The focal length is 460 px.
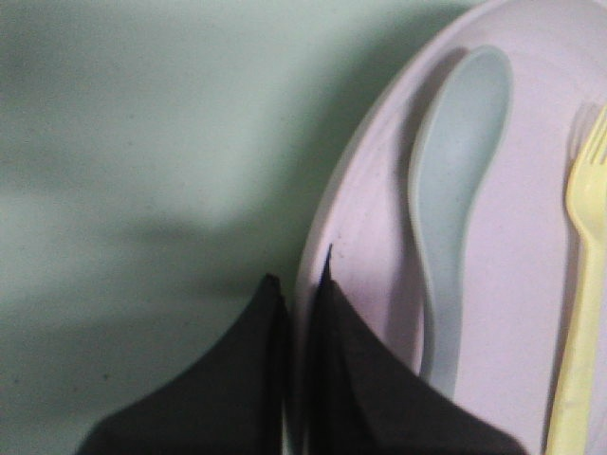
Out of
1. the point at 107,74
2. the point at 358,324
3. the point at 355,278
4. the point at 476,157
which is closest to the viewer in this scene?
the point at 358,324

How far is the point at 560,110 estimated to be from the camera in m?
0.194

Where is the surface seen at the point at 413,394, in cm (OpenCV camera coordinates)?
(1.7, 2.9, 7.2)

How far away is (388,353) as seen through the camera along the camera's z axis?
0.086m

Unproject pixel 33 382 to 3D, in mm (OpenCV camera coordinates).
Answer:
(-62, 40, 107)

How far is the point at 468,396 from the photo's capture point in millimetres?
179

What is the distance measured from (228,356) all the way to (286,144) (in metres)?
0.077

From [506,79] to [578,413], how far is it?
15.1 centimetres

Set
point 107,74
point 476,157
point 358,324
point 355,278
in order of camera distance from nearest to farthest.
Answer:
point 358,324 → point 107,74 → point 355,278 → point 476,157

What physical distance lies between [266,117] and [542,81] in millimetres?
118

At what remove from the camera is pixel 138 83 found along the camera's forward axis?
12.1 cm

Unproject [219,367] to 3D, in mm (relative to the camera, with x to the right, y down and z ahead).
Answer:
(-14, 27, 78)

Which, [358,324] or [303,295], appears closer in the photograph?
[358,324]

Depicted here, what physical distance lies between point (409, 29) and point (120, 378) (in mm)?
148

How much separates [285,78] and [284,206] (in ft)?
0.130

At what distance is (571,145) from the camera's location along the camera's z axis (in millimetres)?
201

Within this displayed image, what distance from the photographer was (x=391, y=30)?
0.551ft

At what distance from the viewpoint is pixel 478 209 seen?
17.7 cm

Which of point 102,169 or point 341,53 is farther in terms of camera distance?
point 341,53

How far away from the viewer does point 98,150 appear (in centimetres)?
11.6

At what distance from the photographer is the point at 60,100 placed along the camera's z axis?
112 mm

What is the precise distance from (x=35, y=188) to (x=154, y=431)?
7.6 cm

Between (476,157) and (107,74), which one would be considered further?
(476,157)
